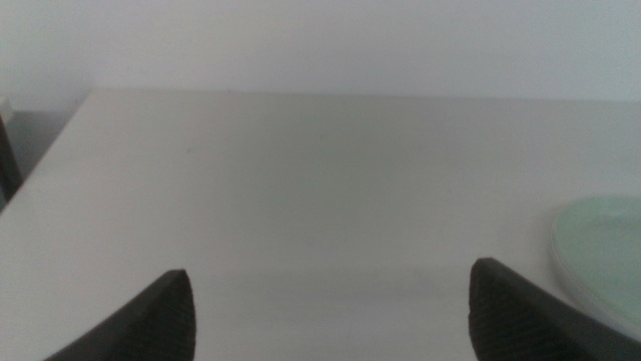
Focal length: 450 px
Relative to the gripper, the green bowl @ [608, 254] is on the right.
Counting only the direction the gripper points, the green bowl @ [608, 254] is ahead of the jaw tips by 240 millimetres.
